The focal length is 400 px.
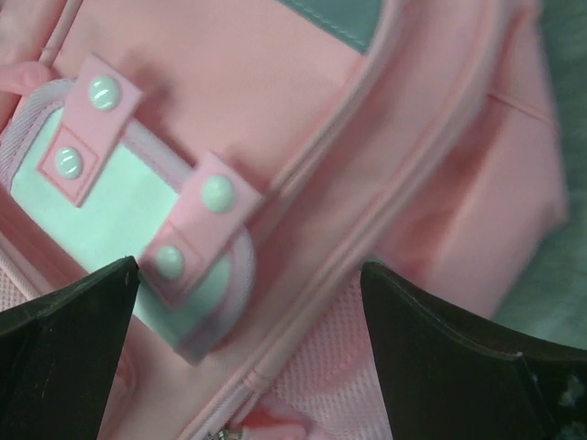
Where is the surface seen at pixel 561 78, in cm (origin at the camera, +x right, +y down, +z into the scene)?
(12.5, -6.6, 19.4)

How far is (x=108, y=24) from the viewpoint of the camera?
0.521 ft

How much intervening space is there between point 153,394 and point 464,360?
127mm

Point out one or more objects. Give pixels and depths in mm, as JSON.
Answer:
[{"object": "small pale pocket", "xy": [124, 211], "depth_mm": 147}]

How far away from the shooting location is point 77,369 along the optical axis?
98 mm

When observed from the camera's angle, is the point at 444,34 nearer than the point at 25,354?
No

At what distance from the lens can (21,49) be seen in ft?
0.530

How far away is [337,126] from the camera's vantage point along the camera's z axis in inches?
5.20

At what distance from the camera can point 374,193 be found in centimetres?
14.0

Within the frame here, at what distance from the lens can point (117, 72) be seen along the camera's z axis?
0.142 meters

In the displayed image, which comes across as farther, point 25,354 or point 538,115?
point 538,115

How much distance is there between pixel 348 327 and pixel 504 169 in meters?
0.081

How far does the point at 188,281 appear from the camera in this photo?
138 millimetres

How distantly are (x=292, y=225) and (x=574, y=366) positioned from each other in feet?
0.333

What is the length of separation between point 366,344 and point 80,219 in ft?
0.396

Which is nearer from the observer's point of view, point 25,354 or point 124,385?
point 25,354

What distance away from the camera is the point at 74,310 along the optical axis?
96mm

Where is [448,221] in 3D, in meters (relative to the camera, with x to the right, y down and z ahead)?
(0.057, 0.000, 0.150)
